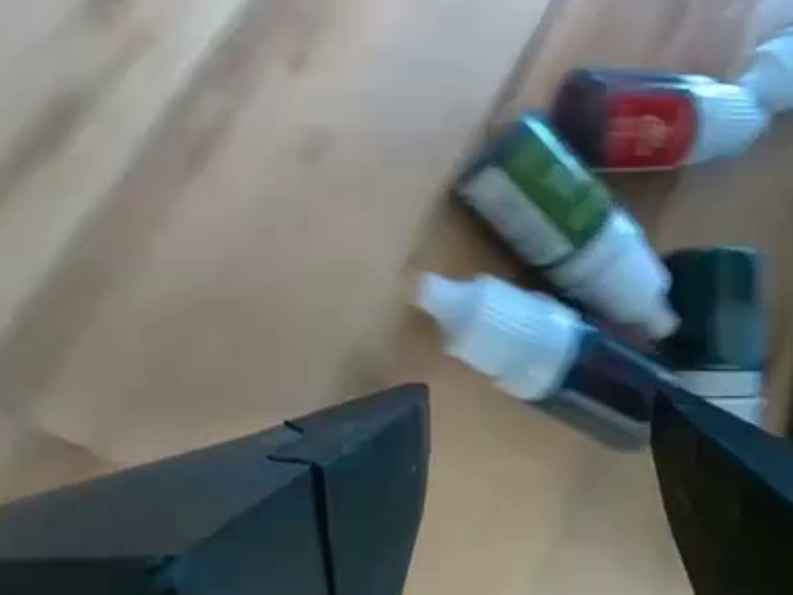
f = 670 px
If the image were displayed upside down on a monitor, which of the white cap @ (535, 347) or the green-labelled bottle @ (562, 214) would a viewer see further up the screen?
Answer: the white cap
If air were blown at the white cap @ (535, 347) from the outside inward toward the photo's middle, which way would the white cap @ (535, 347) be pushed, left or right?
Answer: left
